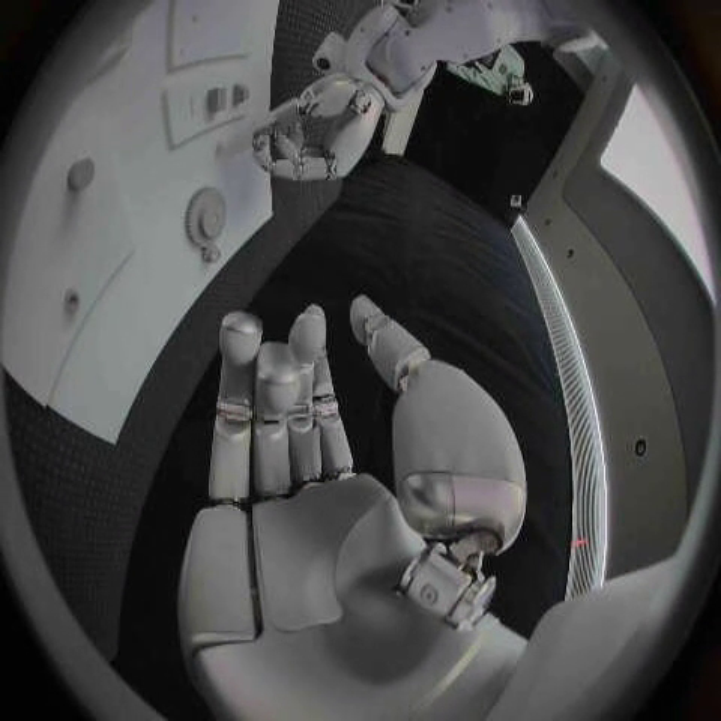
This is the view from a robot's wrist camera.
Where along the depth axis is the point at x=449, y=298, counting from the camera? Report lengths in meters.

1.088

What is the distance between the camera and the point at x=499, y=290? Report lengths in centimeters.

130.5

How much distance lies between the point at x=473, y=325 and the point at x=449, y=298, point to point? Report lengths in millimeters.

192

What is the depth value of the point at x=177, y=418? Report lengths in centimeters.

24.3

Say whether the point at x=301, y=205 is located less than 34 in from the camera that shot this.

Yes.

